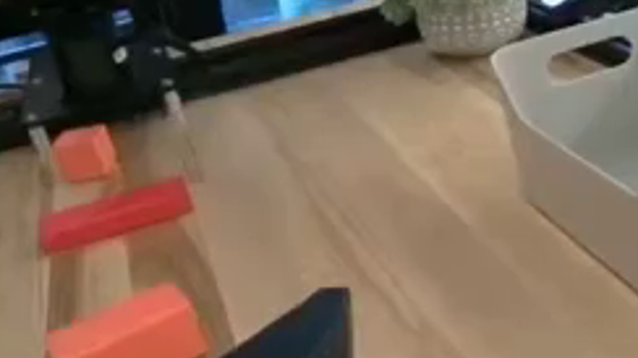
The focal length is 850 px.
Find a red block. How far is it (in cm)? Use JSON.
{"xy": [116, 215], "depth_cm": 51.8}
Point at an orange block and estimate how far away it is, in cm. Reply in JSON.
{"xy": [132, 343], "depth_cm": 37.1}
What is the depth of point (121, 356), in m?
0.370
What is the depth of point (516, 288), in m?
0.411
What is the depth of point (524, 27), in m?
0.744
